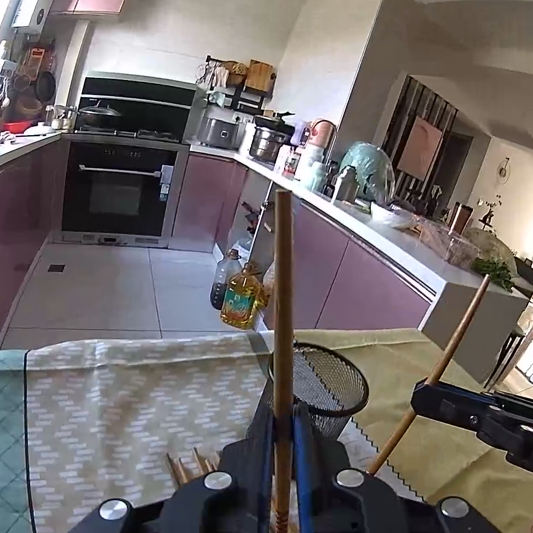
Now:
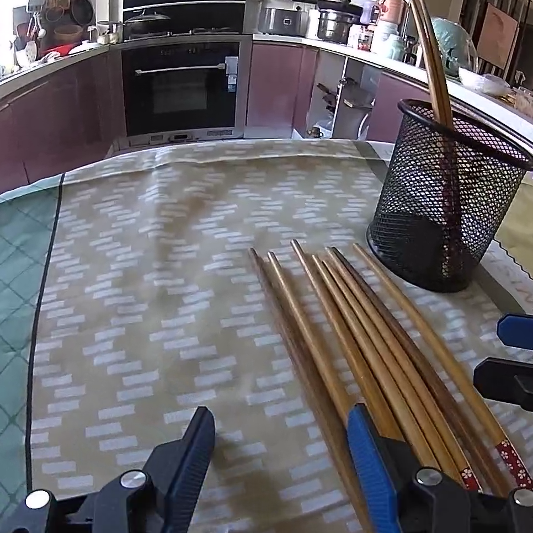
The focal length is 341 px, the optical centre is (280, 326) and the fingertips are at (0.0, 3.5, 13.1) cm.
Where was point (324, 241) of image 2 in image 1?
[214, 444]
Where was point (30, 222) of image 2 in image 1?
[3, 398]
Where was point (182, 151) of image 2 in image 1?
[115, 350]
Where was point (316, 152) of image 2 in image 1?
[216, 353]
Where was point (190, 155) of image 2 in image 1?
[121, 356]
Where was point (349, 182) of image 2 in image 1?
[239, 381]
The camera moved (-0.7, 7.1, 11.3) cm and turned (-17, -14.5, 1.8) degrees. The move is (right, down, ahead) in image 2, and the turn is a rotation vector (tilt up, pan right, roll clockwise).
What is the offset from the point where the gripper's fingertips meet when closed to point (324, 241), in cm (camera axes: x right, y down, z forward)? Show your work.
Match in image 1: (214, 444)
Lens distortion: too large to triangulate
Estimated depth ≈ 21.0 cm
Right of the camera ≈ 2.7 cm
Down from the camera ≈ -5.4 cm
Offset = (right, down, depth) − fingertips = (2.7, -5.4, 21.0) − (0.0, 3.5, 13.1) = (2.7, -8.9, 7.9) cm
Between the fingers? no
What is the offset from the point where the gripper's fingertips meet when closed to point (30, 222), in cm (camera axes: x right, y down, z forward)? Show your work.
Match in image 1: (3, 398)
Lens distortion: too large to triangulate
Estimated depth ≈ 18.9 cm
Right of the camera ≈ -18.3 cm
Down from the camera ≈ -7.6 cm
Offset = (right, down, depth) − fingertips = (-18.3, -7.6, 18.9) − (0.0, 3.5, 13.1) = (-18.3, -11.1, 5.8) cm
Between the fingers? no
